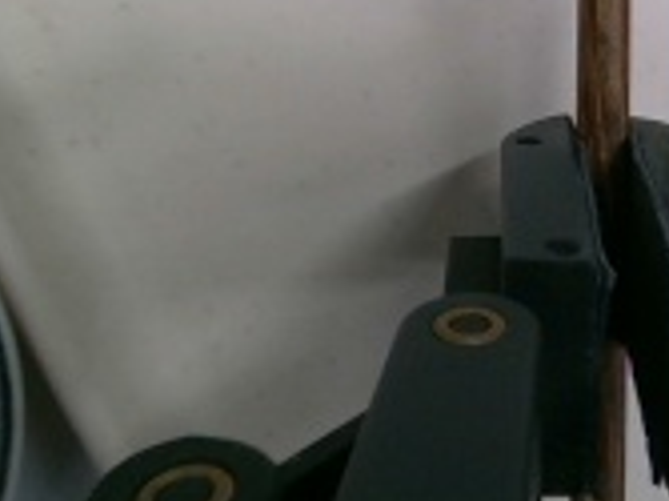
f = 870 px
Seen from the camera, the spot at pixel (58, 434) lies at a depth of 10.1 centimeters.
By my estimate, the spot at pixel (654, 146) is 9.1 centimeters from the camera.
The camera's distance to the spot at pixel (390, 434) comes out to 6.3 centimeters.
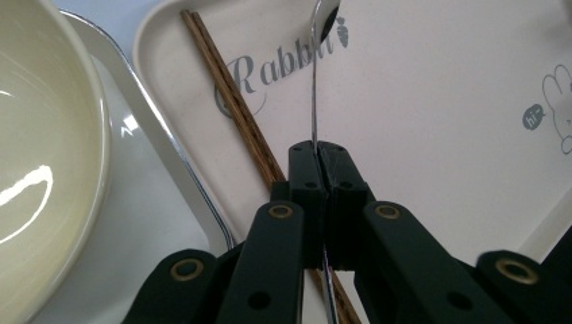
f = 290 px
Seen from the camera, the thin metal spoon at pixel (313, 87) lies at a depth of 17.7 centimeters.
By my estimate, the spot at pixel (498, 58) is 24.2 centimeters from the camera.
The camera's distance to the spot at pixel (283, 118) comes out to 16.9 centimeters.
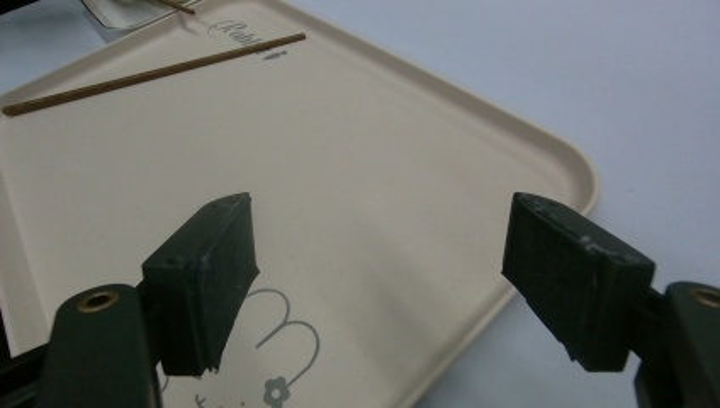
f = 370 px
Seen from the camera, the tray at pixel (382, 145) lies at a depth of 22.6 centimeters.
By my estimate, the spot at pixel (248, 376) is 15.4 centimeters from the camera.
The camera's distance to the rabbit drawing at pixel (284, 339) comes out to 16.2 centimeters.
